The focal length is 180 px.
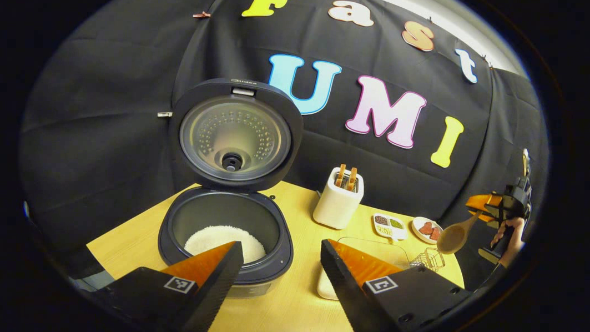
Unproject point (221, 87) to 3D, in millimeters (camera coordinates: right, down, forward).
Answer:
(-101, -124, 210)

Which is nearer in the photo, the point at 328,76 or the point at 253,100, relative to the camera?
the point at 253,100

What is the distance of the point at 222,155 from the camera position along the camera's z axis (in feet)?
1.043

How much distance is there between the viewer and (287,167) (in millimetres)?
349

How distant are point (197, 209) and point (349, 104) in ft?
2.315

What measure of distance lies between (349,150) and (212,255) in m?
0.729

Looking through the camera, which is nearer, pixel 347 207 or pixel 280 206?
pixel 347 207

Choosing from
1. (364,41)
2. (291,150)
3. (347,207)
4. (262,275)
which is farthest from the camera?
(364,41)

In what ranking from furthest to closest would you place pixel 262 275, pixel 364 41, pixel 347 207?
pixel 364 41, pixel 347 207, pixel 262 275

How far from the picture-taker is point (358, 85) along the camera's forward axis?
0.666 m

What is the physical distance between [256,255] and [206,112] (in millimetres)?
319

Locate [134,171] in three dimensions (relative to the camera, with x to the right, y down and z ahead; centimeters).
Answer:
(-76.6, 3.8, 58.7)

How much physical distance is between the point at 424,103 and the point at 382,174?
0.452 metres

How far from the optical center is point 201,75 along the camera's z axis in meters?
0.703

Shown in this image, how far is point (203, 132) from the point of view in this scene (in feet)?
0.897

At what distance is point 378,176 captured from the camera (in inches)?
30.03

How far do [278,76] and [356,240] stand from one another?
804 millimetres

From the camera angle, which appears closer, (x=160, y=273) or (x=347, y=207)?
(x=160, y=273)

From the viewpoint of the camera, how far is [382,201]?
31.10 inches

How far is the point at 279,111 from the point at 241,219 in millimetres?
271

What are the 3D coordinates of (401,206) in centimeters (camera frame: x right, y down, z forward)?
(55.6, 23.8, 78.2)

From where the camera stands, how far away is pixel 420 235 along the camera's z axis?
0.530 m

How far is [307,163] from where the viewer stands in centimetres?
79.2
